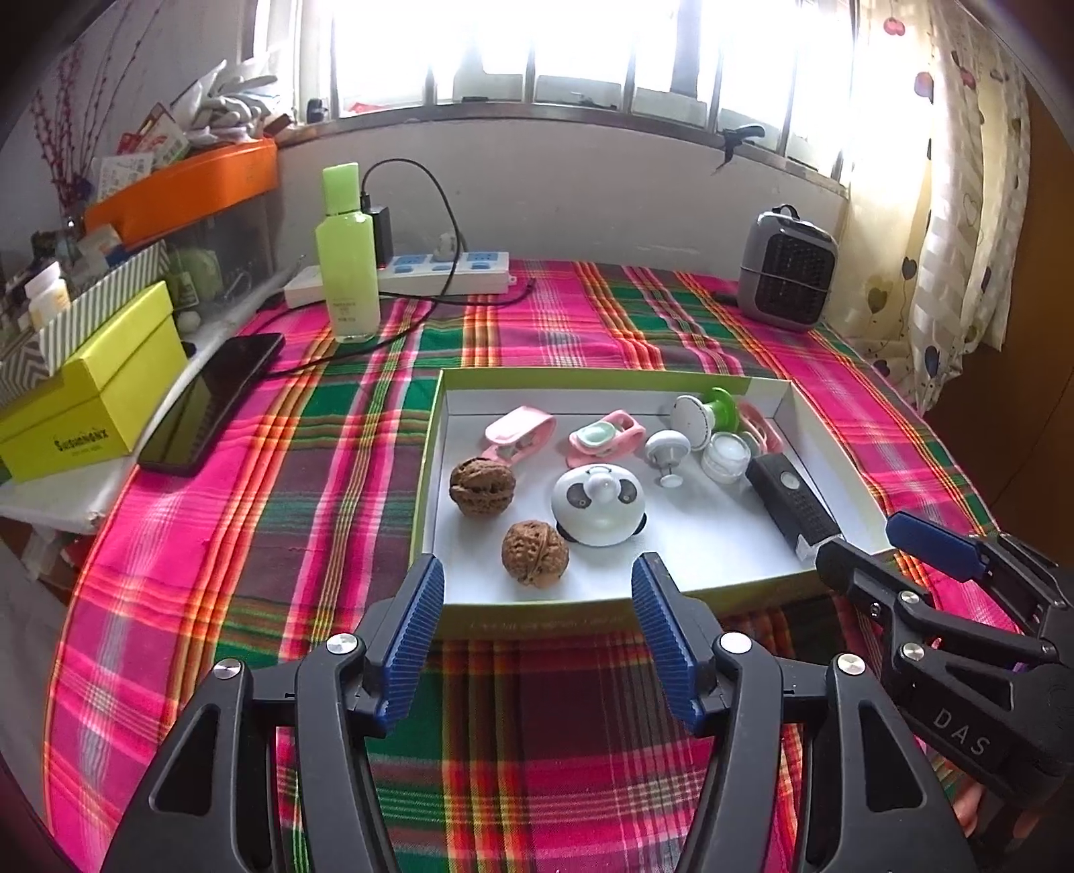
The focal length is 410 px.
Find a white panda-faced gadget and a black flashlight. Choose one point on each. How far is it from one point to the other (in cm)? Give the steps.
White panda-faced gadget: pixel (598, 506), depth: about 18.9 cm
Black flashlight: pixel (793, 504), depth: about 18.9 cm
Gap across the image: about 10.8 cm
Depth gap = 18.9 - 18.9 = 0.0 cm
Total distance = sqrt(gap across the image^2 + depth gap^2) = sqrt(10.8^2 + 0.0^2) = 10.8 cm
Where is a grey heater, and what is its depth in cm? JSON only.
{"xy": [786, 269], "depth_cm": 36.6}
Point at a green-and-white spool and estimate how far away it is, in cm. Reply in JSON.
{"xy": [705, 411], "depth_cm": 22.4}
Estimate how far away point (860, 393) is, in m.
0.332
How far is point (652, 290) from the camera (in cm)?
44.8
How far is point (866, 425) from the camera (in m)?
0.291
